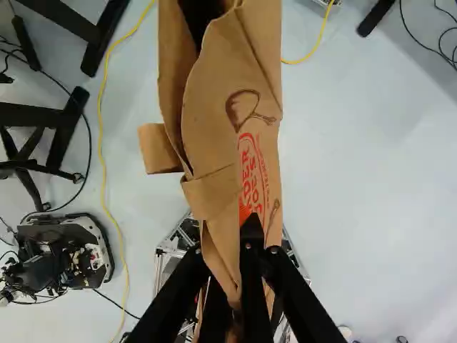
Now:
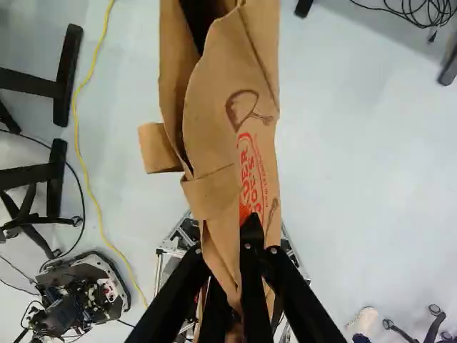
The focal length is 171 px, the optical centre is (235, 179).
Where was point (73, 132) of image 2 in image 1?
[100, 85]
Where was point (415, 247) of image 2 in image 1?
[401, 280]
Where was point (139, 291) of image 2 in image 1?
[125, 266]
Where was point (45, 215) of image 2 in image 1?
[44, 164]
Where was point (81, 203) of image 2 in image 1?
[87, 160]
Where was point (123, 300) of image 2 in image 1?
[106, 270]
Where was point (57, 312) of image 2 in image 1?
[35, 268]
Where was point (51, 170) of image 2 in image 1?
[64, 118]
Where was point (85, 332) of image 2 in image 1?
[59, 295]
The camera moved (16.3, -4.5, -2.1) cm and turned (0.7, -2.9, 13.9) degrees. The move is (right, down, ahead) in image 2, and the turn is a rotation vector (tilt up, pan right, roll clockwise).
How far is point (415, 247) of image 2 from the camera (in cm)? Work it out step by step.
Match in image 1: (401, 280)
Lens distortion: too large to triangulate
Depth ≈ 113.4 cm
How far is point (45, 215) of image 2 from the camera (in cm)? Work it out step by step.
Match in image 1: (44, 164)
Lens distortion: too large to triangulate
Depth ≈ 119.6 cm
